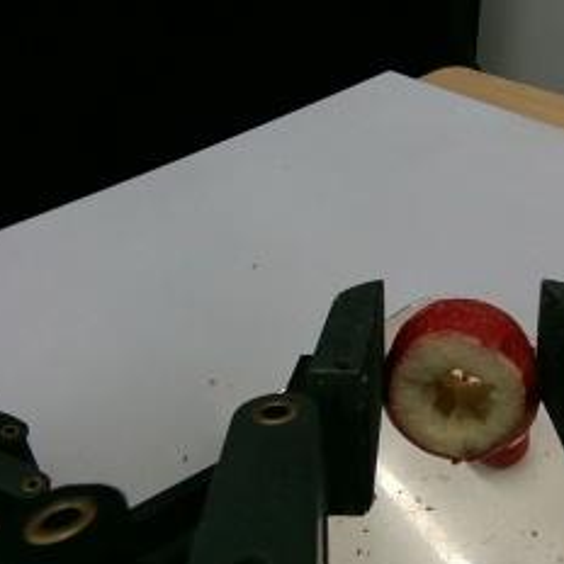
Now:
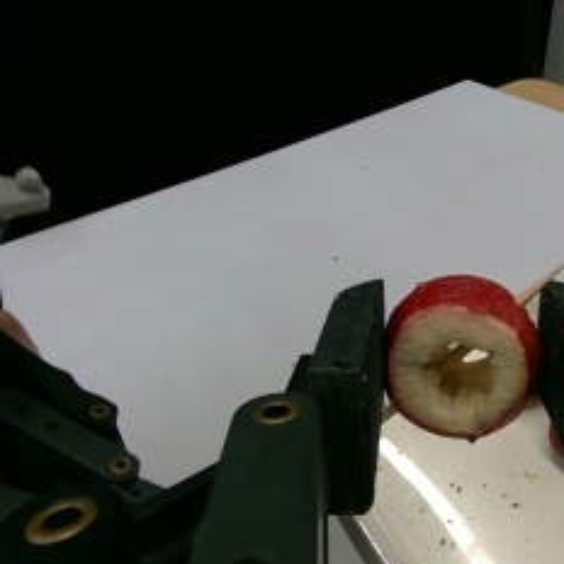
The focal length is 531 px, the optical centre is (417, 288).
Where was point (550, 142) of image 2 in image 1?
[470, 133]
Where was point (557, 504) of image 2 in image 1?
[469, 503]
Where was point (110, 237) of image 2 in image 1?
[15, 255]
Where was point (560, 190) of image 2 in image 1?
[478, 183]
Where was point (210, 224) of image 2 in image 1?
[123, 237]
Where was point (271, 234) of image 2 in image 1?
[188, 244]
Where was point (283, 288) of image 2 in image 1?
[200, 300]
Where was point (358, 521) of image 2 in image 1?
hidden
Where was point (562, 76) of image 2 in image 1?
[496, 57]
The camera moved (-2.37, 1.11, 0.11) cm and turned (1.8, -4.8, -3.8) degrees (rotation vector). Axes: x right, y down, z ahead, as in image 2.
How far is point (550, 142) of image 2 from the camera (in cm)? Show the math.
Match in image 1: (470, 133)
Lens distortion: small
Corrected for the turn = (470, 133) rotated by (-1.8, 4.8, 3.8) degrees = (524, 154)
Parallax in x = 524 - 550 = -26 px
Pixels from centre = 524 - 417 = 107 px
Depth = (focal length · move right - pixels from centre · move ahead) / parallax = (531 · (-2.37) - 107 · 0.11) / (-26) = (-1258.47 - 11.77) / (-26) = -1270.24 / (-26) = 48.9 cm
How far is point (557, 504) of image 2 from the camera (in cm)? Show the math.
Match in image 1: (469, 503)
Lens distortion: small
Corrected for the turn = (469, 503) rotated by (-1.8, 4.8, 3.8) degrees = (500, 530)
Parallax in x = 500 - 557 = -57 px
Pixels from centre = 500 - 417 = 83 px
Depth = (focal length · move right - pixels from centre · move ahead) / parallax = (531 · (-2.37) - 83 · 0.11) / (-57) = (-1258.47 - 9.13) / (-57) = -1267.6 / (-57) = 22.2 cm
